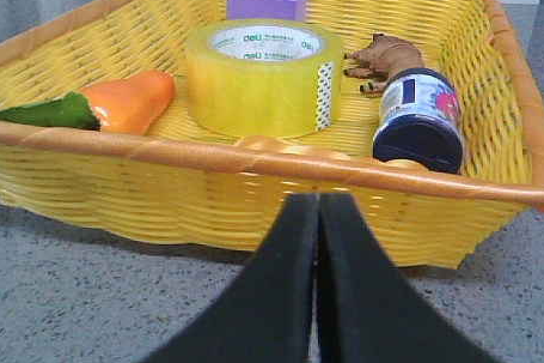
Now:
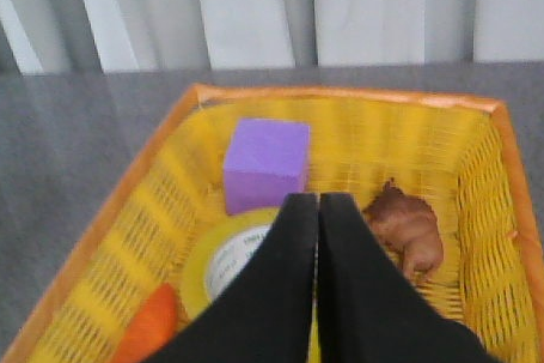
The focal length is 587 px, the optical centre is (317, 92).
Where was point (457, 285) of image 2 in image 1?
hidden
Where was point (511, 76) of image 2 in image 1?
hidden
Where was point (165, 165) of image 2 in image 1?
out of view
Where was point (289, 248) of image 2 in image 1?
on the gripper
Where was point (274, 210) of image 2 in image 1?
[273, 19]
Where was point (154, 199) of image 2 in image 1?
[161, 12]
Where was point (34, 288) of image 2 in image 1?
hidden
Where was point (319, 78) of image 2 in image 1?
hidden
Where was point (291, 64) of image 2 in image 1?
out of view
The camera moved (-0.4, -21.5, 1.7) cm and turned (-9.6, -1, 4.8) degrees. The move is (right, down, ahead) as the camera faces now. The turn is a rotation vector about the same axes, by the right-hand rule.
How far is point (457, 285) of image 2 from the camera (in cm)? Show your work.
In image 1: hidden, so can't triangulate
Estimated depth ≈ 42.0 cm
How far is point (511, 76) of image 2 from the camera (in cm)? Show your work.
In image 1: hidden, so can't triangulate
Estimated depth ≈ 65.8 cm
